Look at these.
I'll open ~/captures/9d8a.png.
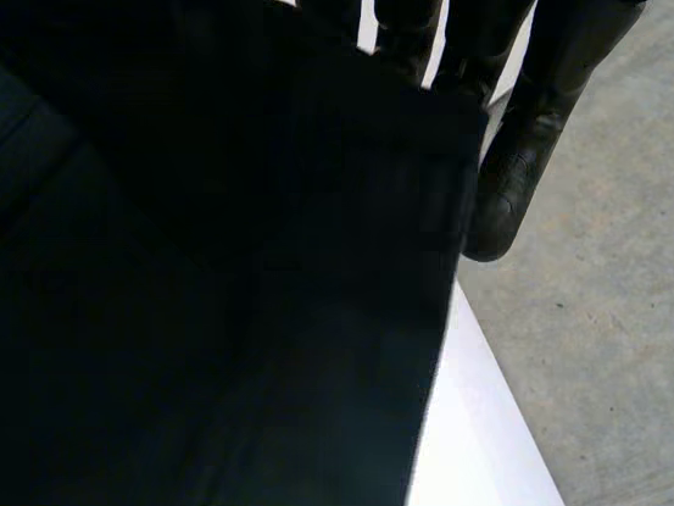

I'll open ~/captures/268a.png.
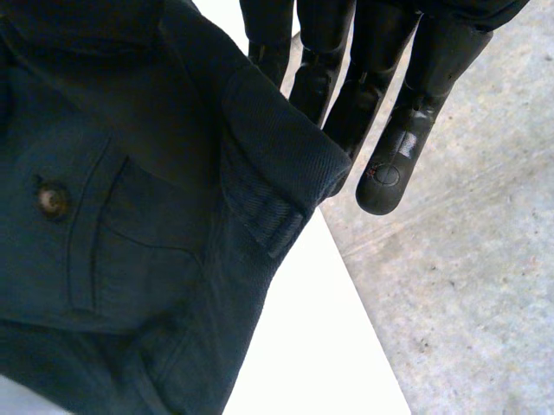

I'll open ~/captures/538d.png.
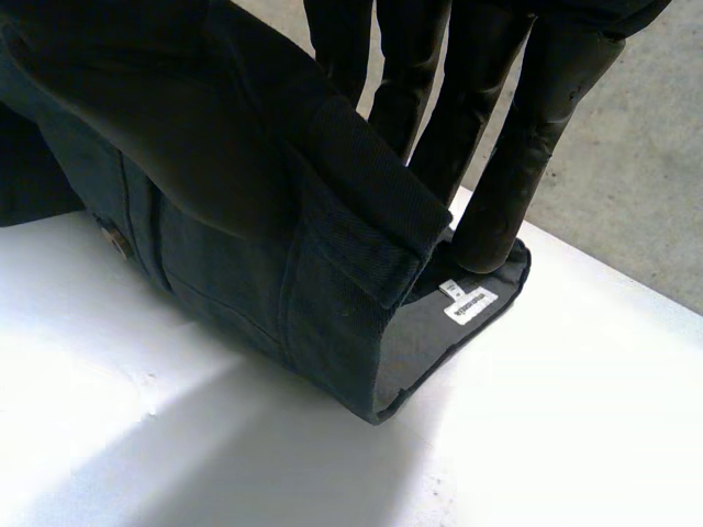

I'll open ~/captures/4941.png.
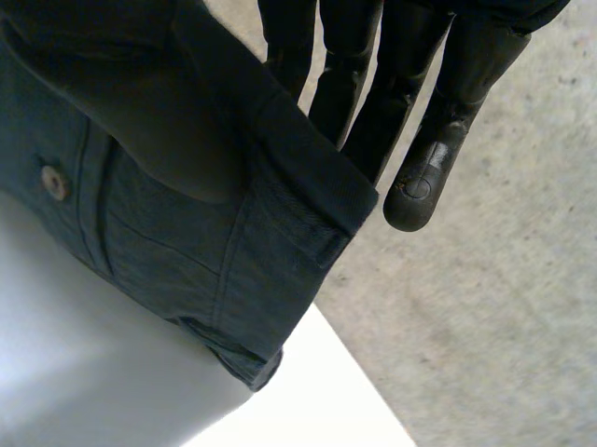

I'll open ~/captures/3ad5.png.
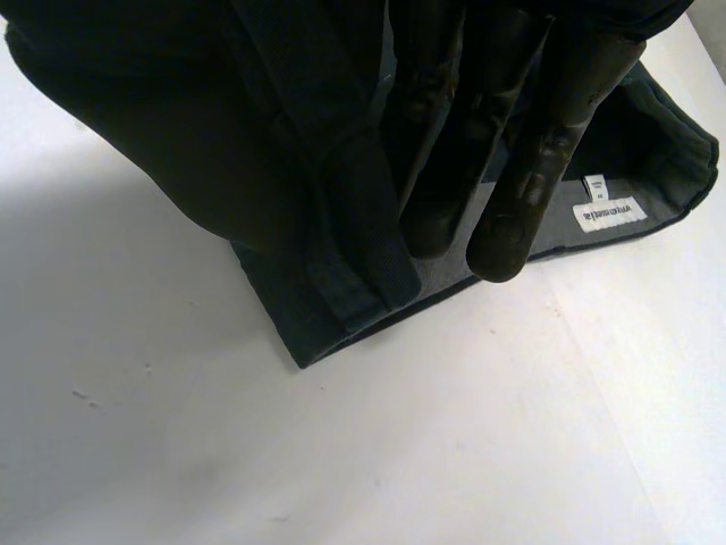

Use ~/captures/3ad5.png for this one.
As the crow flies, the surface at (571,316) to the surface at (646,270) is 4 inches.
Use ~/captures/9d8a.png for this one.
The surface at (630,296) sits 21 inches from the camera.
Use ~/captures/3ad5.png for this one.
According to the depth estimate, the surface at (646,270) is 16 inches from the camera.
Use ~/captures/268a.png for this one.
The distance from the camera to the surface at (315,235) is 27 inches.
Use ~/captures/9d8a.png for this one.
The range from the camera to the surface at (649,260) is 21 inches.
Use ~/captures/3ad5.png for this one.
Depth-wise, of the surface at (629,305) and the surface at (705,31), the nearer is the surface at (629,305).
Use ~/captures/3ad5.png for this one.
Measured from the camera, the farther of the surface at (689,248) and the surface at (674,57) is the surface at (674,57).
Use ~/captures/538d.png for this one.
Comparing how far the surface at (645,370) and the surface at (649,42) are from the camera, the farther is the surface at (649,42).
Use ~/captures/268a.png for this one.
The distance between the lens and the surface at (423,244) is 25 inches.
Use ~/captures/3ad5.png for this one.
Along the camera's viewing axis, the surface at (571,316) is 15 inches out.
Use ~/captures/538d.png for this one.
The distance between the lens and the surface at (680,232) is 23 inches.
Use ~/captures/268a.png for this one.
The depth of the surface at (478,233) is 23 inches.
